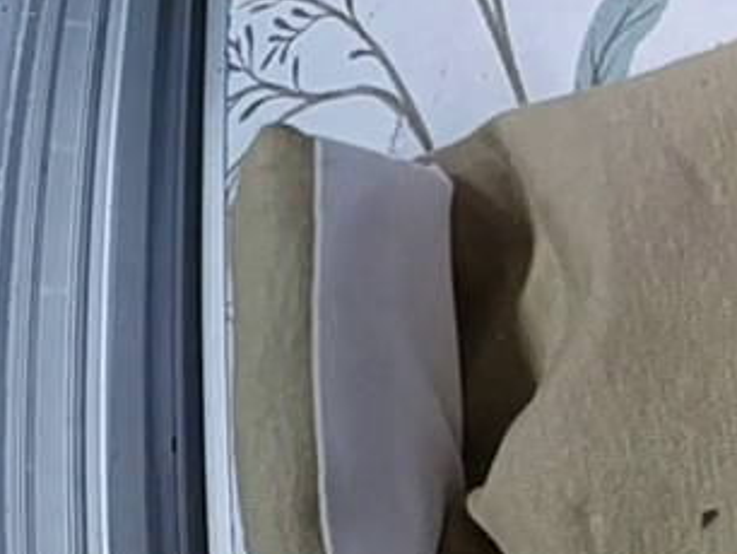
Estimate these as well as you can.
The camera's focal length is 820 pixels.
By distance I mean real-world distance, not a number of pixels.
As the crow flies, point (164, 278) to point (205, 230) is 0.6 in.
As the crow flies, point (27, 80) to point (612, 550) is 9.0 in.
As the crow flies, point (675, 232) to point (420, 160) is 1.7 in.
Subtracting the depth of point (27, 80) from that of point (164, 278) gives -1.9 in.
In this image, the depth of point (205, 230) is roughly 7.4 in.
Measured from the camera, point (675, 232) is 3.0 in away.
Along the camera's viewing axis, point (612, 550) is 2.9 in out.
